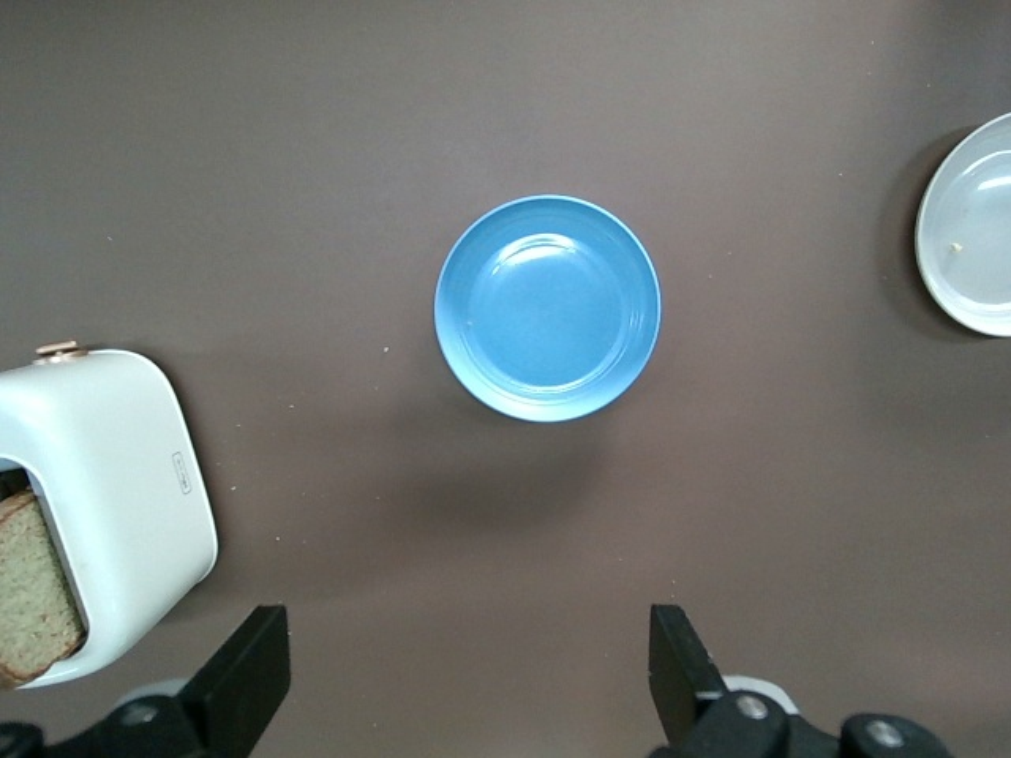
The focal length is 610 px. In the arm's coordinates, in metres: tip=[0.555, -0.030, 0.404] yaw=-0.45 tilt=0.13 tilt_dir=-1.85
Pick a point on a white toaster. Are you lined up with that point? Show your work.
White toaster: pixel (92, 425)
Spot straight below the gripper: (489, 360)
Offset right in the image ≈ -0.286 m
Offset up in the image ≈ -0.018 m
Image right, in the arm's axes = (cos(yaw), sin(yaw)) = (cos(-0.45), sin(-0.45)) = (0.900, -0.435)
Image up, in the arm's axes = (-sin(yaw), cos(yaw)) = (0.435, 0.900)
Move = offset right × image right + offset up × image up = -0.286 × (0.900, -0.435) + (-0.018) × (0.435, 0.900) = (-0.265, 0.108) m
New position = tip + move = (0.555, -0.030) + (-0.265, 0.108) = (0.290, 0.078) m
Distance to move = √((-0.265)² + 0.108²) = 0.286 m
Lined up (within 0.02 m)? 0.286 ≥ 0.02, so no
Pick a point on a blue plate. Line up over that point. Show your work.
Blue plate: pixel (548, 288)
Spot straight below the gripper: (489, 360)
Offset right in the image ≈ 0.055 m
Offset up in the image ≈ 0.065 m
Image right, in the arm's axes = (cos(yaw), sin(yaw)) = (cos(-0.45), sin(-0.45)) = (0.900, -0.435)
Image up, in the arm's axes = (-sin(yaw), cos(yaw)) = (0.435, 0.900)
Move = offset right × image right + offset up × image up = 0.055 × (0.900, -0.435) + 0.065 × (0.435, 0.900) = (0.078, 0.035) m
New position = tip + move = (0.555, -0.030) + (0.078, 0.035) = (0.633, 0.005) m
Distance to move = √(0.078² + 0.035²) = 0.085 m
Lined up before moving (within 0.02 m)? 0.085 ≥ 0.02, so no
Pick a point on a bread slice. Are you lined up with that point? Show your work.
Bread slice: pixel (40, 619)
Spot straight below the gripper: (489, 360)
Offset right in the image ≈ -0.299 m
Offset up in the image ≈ -0.133 m
Image right, in the arm's axes = (cos(yaw), sin(yaw)) = (cos(-0.45), sin(-0.45)) = (0.900, -0.435)
Image up, in the arm's axes = (-sin(yaw), cos(yaw)) = (0.435, 0.900)
Move = offset right × image right + offset up × image up = -0.299 × (0.900, -0.435) + (-0.133) × (0.435, 0.900) = (-0.327, 0.010) m
New position = tip + move = (0.555, -0.030) + (-0.327, 0.010) = (0.228, -0.020) m
Distance to move = √((-0.327)² + 0.010²) = 0.327 m
Lined up (within 0.02 m)? 0.327 ≥ 0.02, so no
